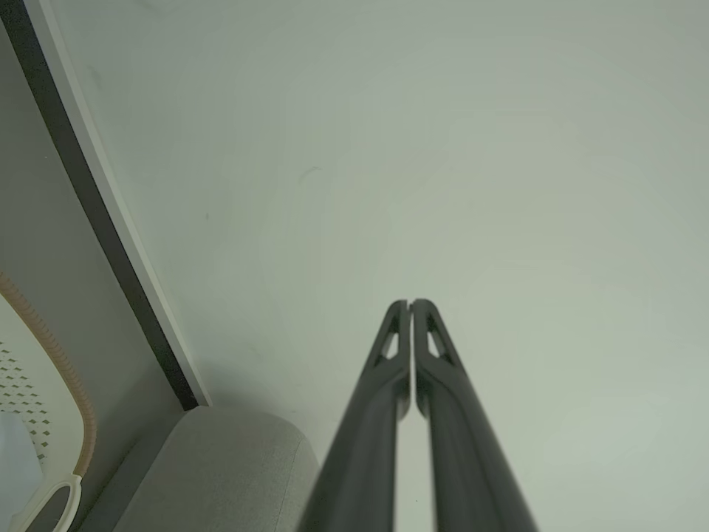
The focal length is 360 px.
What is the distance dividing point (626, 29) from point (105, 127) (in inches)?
28.20

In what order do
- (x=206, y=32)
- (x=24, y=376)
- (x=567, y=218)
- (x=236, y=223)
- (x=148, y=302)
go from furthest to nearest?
(x=148, y=302) → (x=236, y=223) → (x=567, y=218) → (x=206, y=32) → (x=24, y=376)

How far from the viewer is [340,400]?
813 millimetres

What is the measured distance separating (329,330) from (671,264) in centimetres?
62.4

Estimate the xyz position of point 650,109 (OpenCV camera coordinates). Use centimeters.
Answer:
(40.1, -21.6, 44.1)

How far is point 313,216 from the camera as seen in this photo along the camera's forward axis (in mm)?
592

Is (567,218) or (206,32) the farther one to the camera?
(567,218)

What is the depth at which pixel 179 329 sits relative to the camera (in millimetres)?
756

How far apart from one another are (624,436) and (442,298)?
1.993ft

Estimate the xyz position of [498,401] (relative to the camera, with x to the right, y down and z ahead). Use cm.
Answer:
(32.2, 30.4, 75.8)

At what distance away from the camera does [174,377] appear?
2.710 feet

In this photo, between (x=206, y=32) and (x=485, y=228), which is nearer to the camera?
(x=206, y=32)

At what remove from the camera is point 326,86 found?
49.4 cm

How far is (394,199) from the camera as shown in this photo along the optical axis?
560 millimetres

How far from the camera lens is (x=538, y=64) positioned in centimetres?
44.2

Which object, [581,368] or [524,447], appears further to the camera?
[524,447]

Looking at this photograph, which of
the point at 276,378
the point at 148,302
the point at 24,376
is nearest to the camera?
the point at 24,376

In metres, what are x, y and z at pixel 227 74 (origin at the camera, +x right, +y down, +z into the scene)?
(-0.165, -0.253, 0.503)

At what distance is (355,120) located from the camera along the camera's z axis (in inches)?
20.09

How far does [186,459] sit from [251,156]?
50.5 centimetres

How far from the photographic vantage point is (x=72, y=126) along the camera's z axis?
556 millimetres

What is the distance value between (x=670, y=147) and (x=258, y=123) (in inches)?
23.14

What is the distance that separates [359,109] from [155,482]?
0.65 meters
